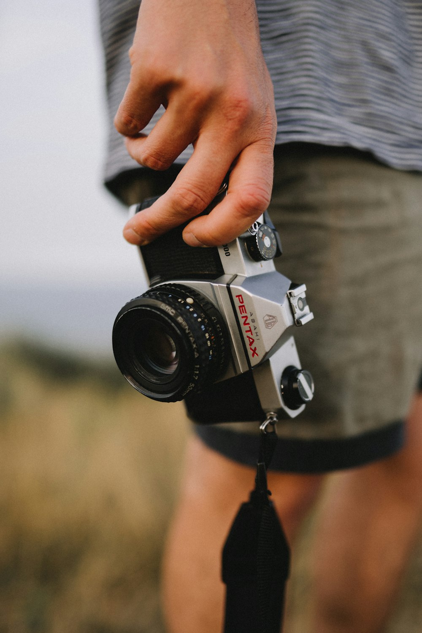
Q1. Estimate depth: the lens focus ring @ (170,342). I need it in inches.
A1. Roughly 14.2 in from the viewpoint.

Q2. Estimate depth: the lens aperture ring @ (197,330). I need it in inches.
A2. Roughly 12.9 in from the viewpoint.

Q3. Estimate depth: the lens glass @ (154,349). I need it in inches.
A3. Roughly 14.4 in from the viewpoint.

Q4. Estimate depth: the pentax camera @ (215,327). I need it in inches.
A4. Roughly 13.6 in from the viewpoint.

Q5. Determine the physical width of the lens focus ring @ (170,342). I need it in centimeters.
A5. The lens focus ring @ (170,342): about 6.3 cm.

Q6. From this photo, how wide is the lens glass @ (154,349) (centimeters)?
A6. Maybe 3.6 cm.

